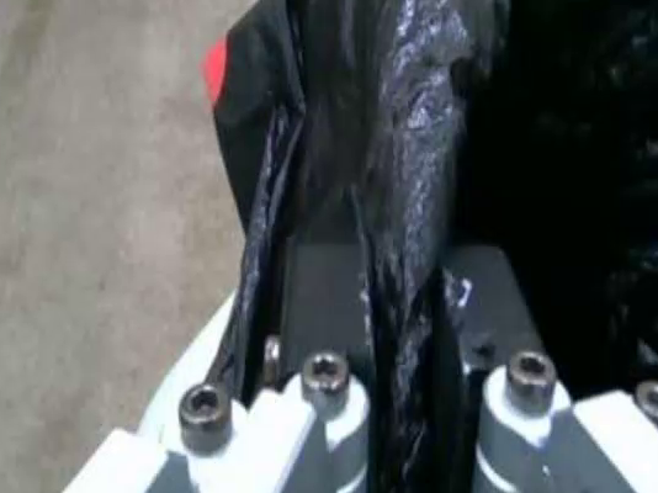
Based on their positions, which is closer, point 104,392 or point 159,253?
point 104,392

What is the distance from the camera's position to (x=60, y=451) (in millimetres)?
523

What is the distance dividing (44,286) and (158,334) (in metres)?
0.13

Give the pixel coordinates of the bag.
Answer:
(532, 162)

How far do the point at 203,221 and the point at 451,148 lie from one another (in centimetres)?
60.0

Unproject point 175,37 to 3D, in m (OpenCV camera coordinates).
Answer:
(-0.224, -0.230, 0.886)

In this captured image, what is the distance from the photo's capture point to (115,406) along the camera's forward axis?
55.0cm

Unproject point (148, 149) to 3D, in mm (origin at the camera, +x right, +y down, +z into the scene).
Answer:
(-221, -90, 747)

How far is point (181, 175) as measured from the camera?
28.54 inches

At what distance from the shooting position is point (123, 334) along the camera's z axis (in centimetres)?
59.3

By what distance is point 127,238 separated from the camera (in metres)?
0.66

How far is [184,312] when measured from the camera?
613mm

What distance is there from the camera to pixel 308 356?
8.9cm

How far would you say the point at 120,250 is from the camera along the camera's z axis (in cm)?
65.2

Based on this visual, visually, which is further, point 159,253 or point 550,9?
point 159,253

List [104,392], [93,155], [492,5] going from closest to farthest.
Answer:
[492,5] → [104,392] → [93,155]

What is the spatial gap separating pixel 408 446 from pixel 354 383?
1.7cm
